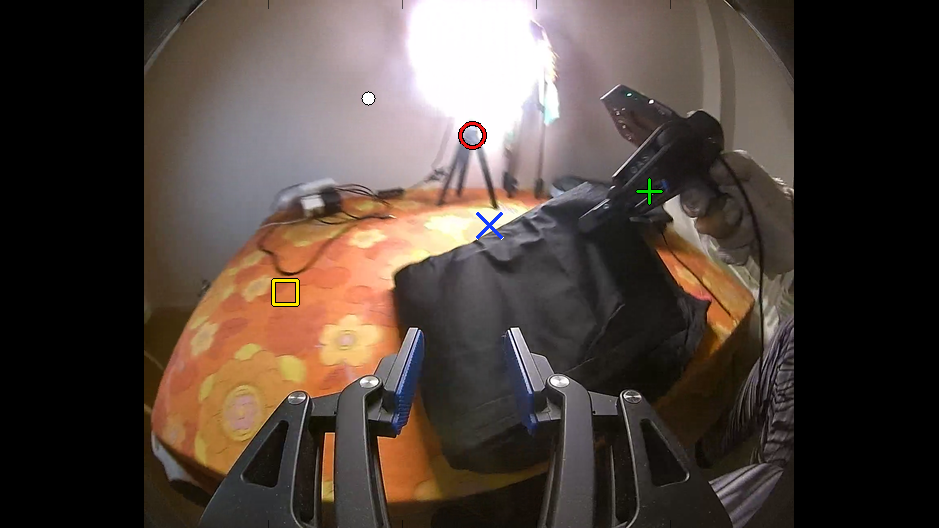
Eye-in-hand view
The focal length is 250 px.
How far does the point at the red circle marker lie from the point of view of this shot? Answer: around 45.7 centimetres
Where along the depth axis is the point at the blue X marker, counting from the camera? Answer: around 45.7 centimetres
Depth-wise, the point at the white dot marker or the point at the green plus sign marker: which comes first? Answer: the point at the green plus sign marker
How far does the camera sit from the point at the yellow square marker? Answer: around 27.2 centimetres
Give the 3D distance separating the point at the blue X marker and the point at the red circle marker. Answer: around 19.5 centimetres
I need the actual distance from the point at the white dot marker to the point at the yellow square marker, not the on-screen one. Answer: around 47.3 centimetres
